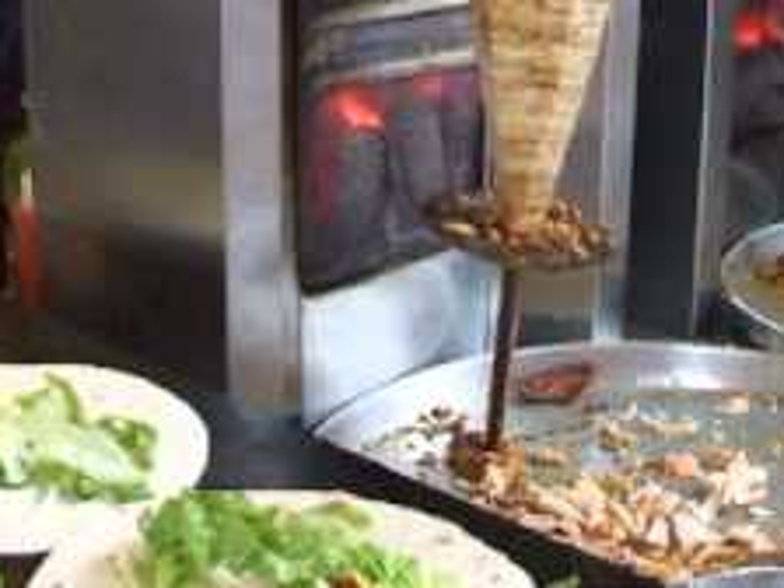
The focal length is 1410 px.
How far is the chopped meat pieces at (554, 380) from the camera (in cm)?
176.0
